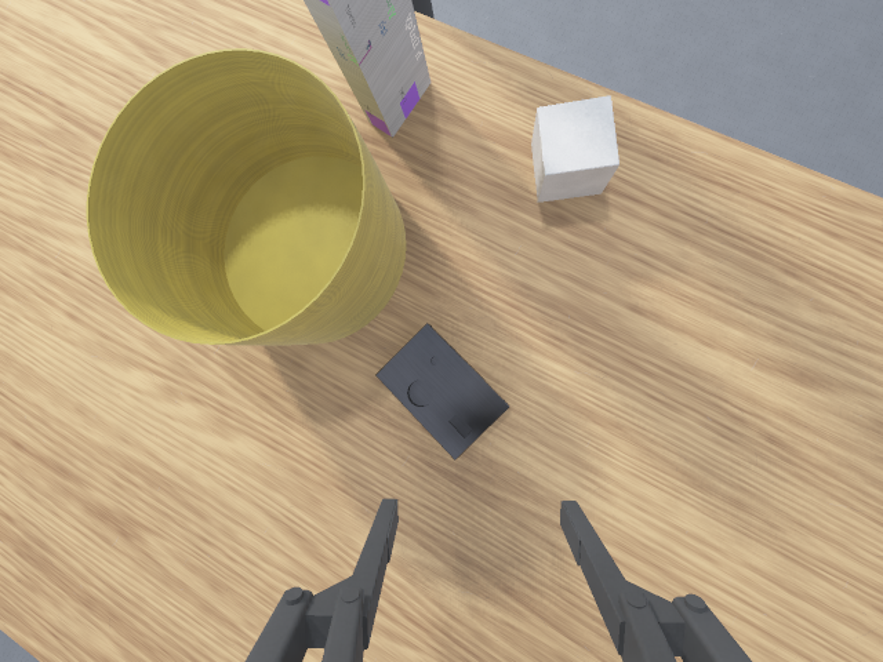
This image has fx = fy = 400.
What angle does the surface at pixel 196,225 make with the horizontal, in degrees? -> 87°
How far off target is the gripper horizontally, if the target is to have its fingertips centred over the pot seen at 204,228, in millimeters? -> 197 millimetres
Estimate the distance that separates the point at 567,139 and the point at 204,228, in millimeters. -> 264 millimetres
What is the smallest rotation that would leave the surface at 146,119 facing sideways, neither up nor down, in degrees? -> 1°
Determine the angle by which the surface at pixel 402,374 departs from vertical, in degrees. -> 90°
